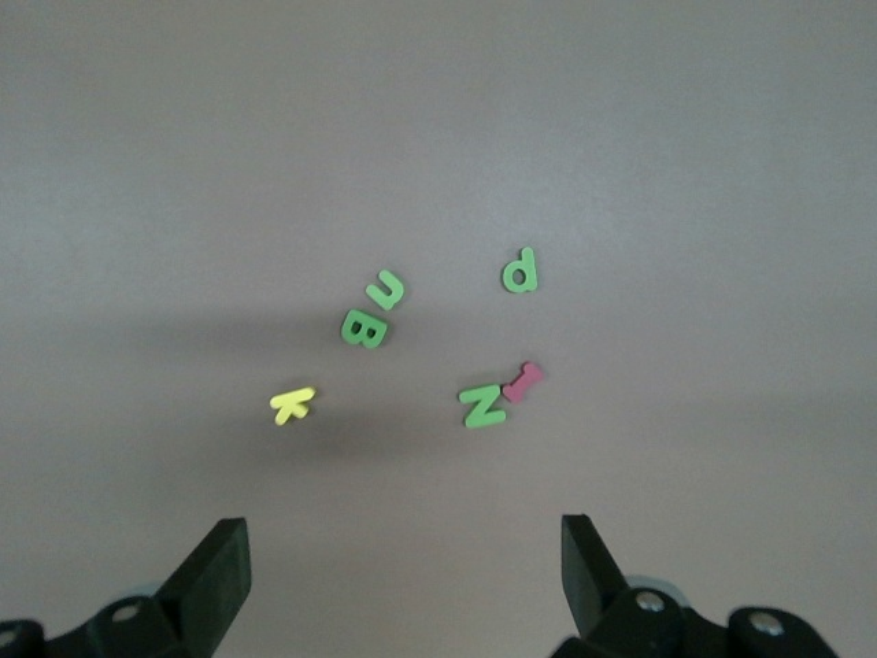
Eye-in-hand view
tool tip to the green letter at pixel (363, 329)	24.7 centimetres
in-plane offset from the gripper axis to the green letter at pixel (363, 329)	left: 4.5 centimetres and up: 3.3 centimetres
